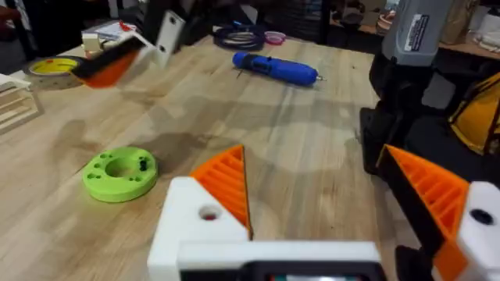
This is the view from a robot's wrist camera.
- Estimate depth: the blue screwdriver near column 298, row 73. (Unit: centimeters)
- 62.6 cm
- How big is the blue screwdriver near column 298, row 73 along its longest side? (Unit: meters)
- 0.227 m
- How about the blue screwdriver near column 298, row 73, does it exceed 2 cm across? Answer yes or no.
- yes
